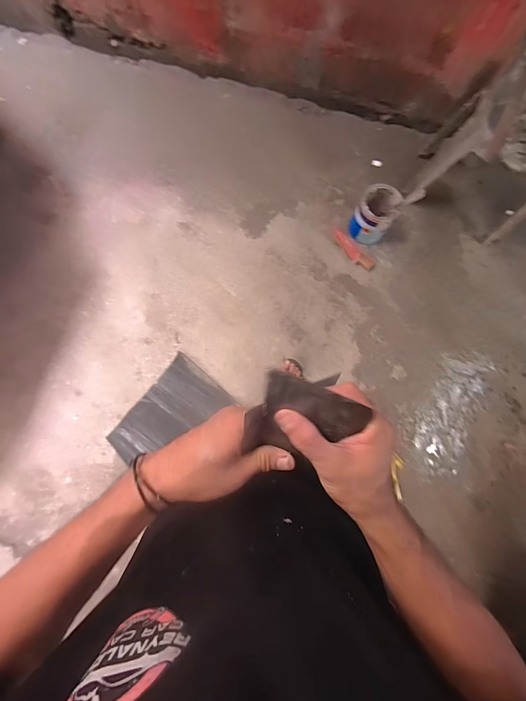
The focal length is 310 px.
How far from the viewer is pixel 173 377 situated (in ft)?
4.46

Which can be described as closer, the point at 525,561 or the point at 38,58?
the point at 525,561

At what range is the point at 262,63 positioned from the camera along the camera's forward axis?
150.9 cm

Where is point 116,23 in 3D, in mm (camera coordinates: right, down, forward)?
(-681, -1522, 1430)

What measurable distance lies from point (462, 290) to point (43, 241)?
1.86 metres

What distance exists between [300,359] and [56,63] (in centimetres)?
170.1

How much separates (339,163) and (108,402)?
148.1 centimetres

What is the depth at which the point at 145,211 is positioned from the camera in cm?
139.2

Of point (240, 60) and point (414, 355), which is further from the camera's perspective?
point (240, 60)

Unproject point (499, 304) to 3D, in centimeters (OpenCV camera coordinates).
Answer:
(101.8, -19.7, 132.4)

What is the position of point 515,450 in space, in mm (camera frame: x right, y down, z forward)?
(1036, 411, 1266)

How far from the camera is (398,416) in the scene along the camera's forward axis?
1320 mm

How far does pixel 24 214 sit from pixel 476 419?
6.947 feet

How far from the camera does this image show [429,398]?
1310mm

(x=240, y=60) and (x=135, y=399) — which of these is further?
(x=240, y=60)

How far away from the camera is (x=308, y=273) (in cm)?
138.6

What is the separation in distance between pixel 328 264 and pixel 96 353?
3.658ft

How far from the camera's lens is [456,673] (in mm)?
271

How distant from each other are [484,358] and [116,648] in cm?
154.0

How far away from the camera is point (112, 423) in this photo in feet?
4.42

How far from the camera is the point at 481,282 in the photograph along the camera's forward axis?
1.36 meters
